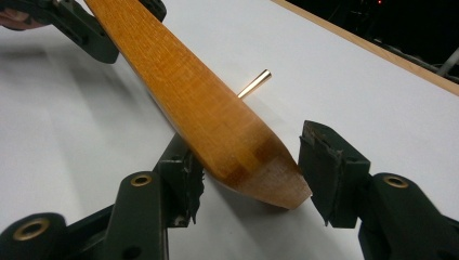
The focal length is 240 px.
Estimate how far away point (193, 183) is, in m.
0.08
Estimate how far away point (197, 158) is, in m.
0.08
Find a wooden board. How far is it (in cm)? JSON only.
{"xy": [238, 148], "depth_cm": 7.4}
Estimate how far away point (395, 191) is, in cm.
6.1
